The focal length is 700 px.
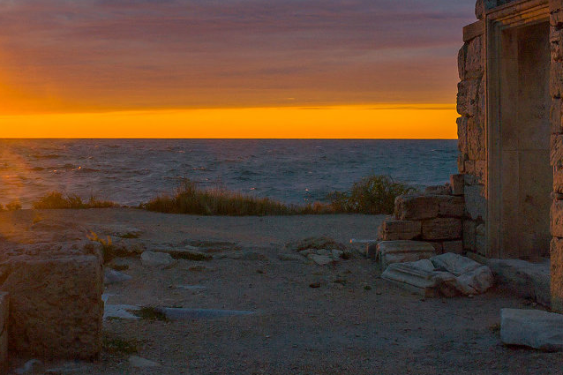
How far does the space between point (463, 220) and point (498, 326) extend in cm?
317

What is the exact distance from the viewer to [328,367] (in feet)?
18.8

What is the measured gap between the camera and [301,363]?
584cm

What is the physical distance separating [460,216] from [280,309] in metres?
3.46

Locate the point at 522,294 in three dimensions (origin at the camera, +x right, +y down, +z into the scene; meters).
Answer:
(2.85, 1.25, 8.48)

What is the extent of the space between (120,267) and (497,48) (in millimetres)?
5947

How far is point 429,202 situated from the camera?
9988 mm

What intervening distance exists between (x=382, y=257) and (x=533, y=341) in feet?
12.6

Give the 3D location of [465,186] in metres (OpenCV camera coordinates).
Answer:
(2.58, -0.02, 9.92)

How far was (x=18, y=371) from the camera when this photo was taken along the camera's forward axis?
4987mm

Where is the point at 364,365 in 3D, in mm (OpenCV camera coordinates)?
(672, 1433, 5824)

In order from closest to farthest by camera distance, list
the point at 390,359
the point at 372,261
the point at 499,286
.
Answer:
the point at 390,359 < the point at 499,286 < the point at 372,261

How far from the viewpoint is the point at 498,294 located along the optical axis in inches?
343

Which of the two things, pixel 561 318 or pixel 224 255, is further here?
pixel 224 255

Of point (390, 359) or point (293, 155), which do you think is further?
point (293, 155)

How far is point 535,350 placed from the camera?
612 cm

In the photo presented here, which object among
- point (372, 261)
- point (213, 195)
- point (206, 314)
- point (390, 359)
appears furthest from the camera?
point (213, 195)

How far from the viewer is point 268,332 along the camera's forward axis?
6.88 meters

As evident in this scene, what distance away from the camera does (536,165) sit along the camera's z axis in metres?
9.42

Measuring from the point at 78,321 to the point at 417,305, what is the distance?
4.26 meters

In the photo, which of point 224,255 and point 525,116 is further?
point 224,255

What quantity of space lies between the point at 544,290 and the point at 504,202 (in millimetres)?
1613

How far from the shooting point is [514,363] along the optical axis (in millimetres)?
5835
